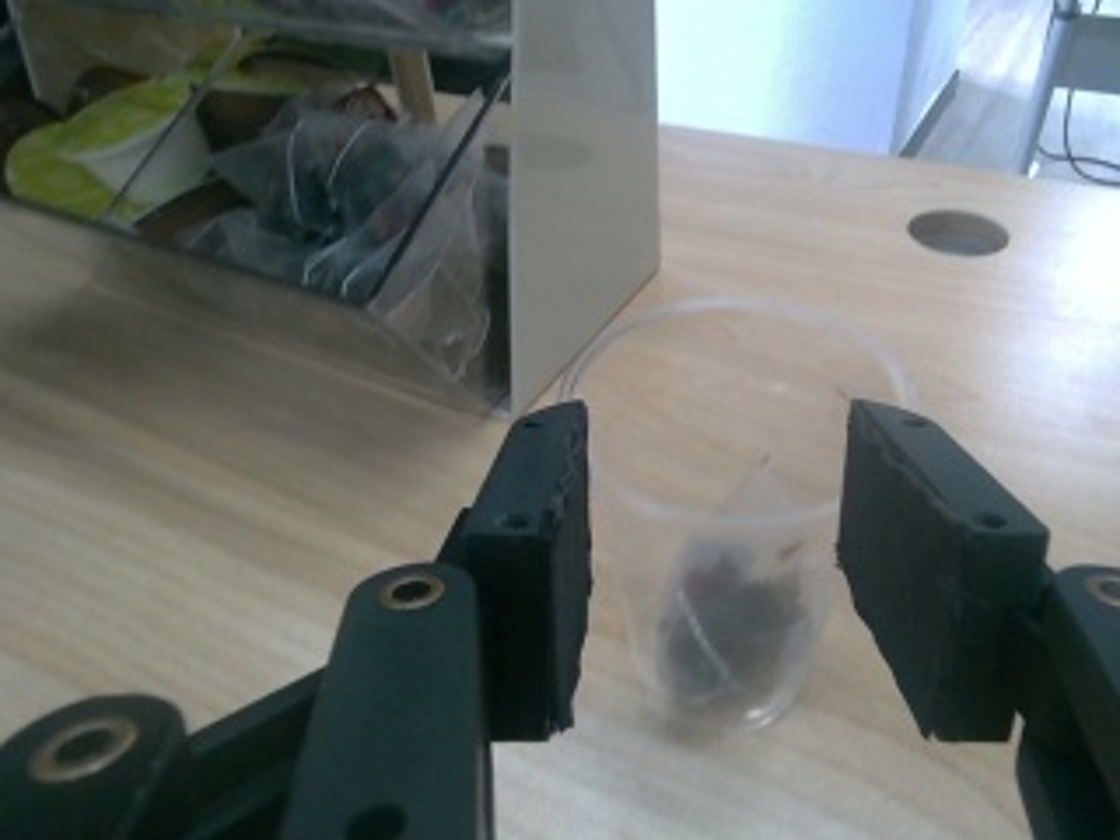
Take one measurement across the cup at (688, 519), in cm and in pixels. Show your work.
True size ≈ 9.8 cm
Edges: (634, 662), (771, 302)
Apparent size = √((771 - 634)² + (662 - 302)²) = 385 px
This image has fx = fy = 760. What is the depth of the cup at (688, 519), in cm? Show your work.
Distance from the camera = focal length × true size / apparent size = 760 × 9.8 / 385 = 19.3 cm
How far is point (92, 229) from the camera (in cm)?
26.0
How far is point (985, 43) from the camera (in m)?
2.60
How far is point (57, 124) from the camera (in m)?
0.31
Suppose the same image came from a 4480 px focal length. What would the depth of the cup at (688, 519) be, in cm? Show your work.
Distance from the camera = focal length × true size / apparent size = 4480 × 9.8 / 385 = 114.0 cm
